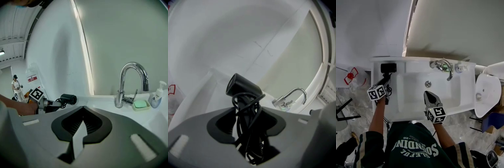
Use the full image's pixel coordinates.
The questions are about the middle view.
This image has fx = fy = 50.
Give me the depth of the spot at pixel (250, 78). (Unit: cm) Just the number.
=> 28.1
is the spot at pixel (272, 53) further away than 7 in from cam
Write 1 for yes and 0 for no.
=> 1
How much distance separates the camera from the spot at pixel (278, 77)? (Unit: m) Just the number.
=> 0.504
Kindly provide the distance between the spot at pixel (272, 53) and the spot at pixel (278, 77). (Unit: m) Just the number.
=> 0.336
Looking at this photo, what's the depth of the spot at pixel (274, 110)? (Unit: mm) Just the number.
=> 71
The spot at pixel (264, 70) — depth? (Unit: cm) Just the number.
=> 27.3
